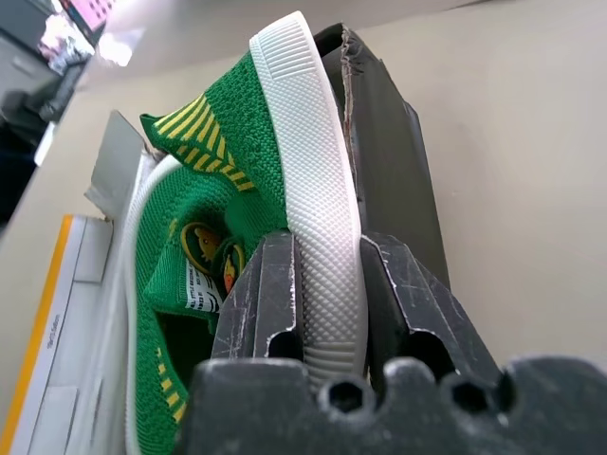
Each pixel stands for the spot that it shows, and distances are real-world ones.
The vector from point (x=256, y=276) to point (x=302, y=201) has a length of 1.0 in.
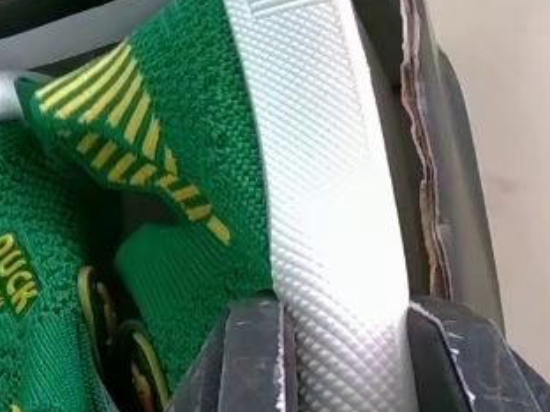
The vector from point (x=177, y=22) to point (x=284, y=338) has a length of 2.6 in.
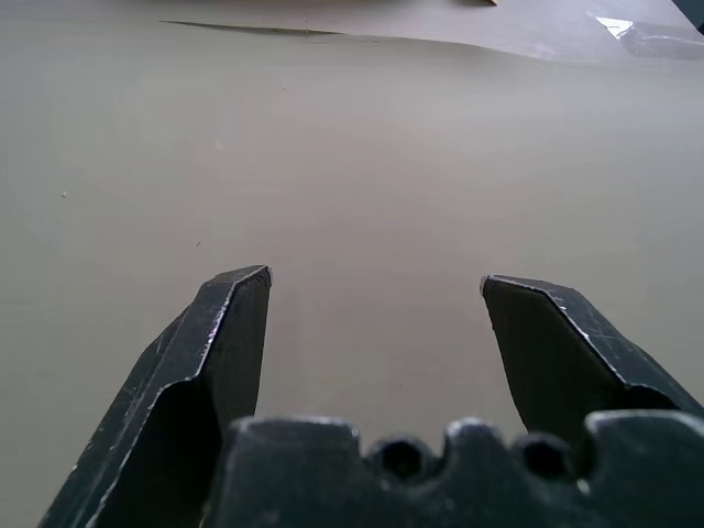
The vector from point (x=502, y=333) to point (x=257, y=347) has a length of 2.1 in.
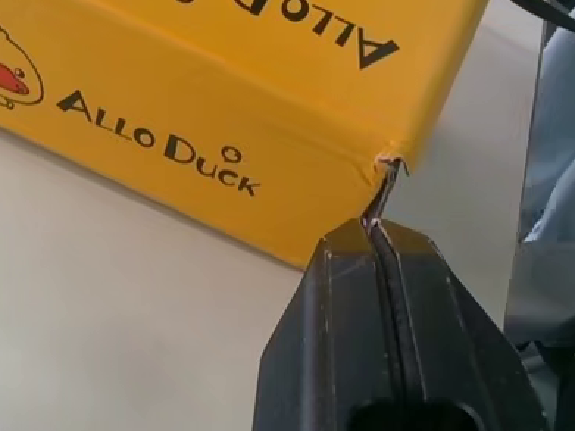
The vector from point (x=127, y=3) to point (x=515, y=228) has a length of 7.8 in.
